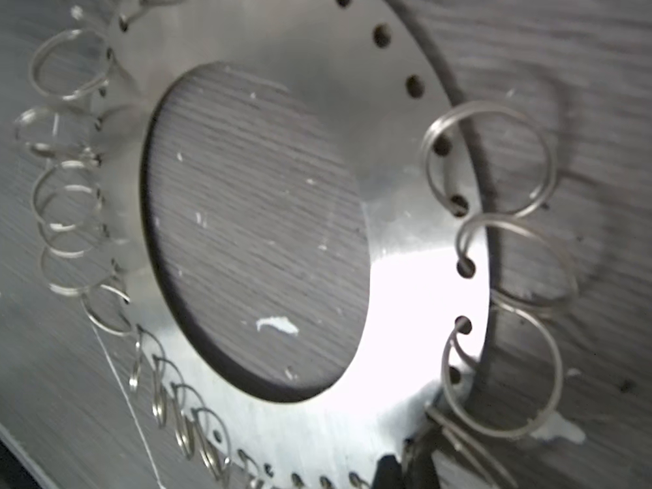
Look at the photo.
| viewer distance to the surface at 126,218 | 157mm. |
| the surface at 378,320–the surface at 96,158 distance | 111mm. |
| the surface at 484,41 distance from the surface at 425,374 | 65mm. |
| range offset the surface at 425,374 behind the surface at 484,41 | 22mm. |
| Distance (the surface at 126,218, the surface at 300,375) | 77mm. |
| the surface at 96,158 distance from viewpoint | 158mm. |
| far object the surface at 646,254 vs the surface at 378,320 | The surface at 378,320. |
